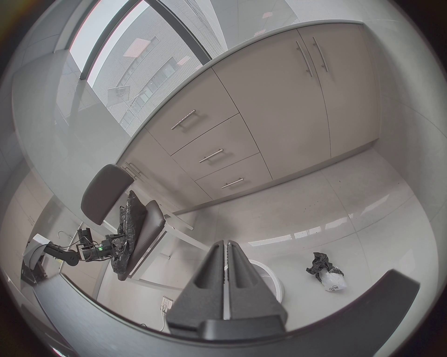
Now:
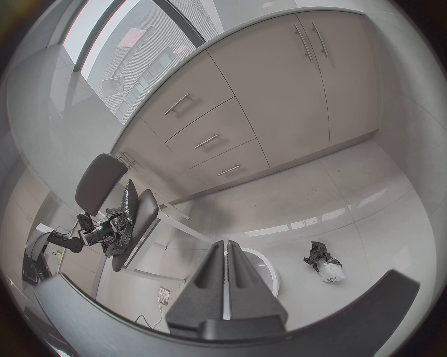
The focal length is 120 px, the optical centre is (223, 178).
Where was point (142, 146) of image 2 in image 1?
[148, 158]
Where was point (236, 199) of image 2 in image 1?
[240, 210]
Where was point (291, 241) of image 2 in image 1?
[294, 252]
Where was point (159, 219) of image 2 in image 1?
[165, 232]
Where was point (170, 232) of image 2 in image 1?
[173, 242]
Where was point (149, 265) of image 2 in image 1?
[152, 274]
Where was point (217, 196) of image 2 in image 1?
[221, 207]
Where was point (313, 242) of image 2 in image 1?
[315, 253]
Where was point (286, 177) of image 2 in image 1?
[288, 189]
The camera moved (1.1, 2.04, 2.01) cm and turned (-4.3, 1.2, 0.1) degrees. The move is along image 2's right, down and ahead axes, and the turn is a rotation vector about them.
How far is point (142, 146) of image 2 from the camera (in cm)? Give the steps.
In image 1: (148, 158)
Lens distortion: too large to triangulate
Depth by eye: about 64.2 cm
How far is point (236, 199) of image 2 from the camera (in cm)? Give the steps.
In image 1: (240, 210)
Lens distortion: small
With the camera's turn undone = (240, 210) rotated by (4.3, -1.2, -0.1) degrees = (237, 200)
Shift in x = 237 - 236 = 1 px, too small to triangulate
Depth by eye: about 83.2 cm
